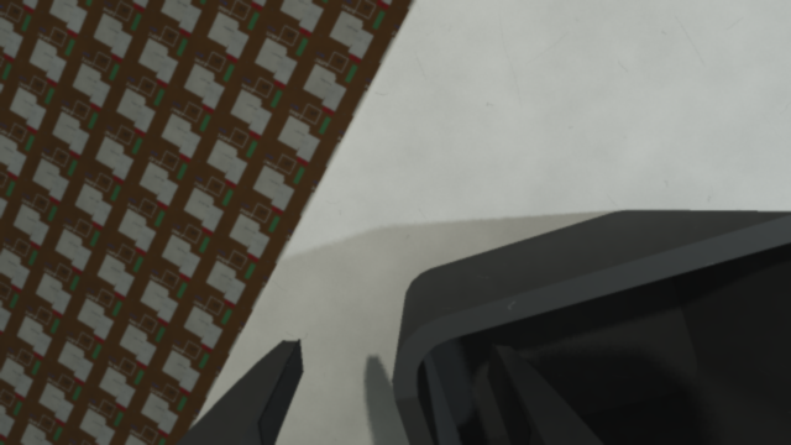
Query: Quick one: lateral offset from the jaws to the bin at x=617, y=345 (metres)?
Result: 0.117 metres right
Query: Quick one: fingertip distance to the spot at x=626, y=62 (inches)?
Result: approx. 7.2 inches
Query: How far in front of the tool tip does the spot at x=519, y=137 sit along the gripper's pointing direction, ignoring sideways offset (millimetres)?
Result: approx. 74 millimetres
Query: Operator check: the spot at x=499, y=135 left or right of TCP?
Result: right
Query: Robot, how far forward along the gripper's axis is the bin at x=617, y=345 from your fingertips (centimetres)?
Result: approx. 3.9 centimetres
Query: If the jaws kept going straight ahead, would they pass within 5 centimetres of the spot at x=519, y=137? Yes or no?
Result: no
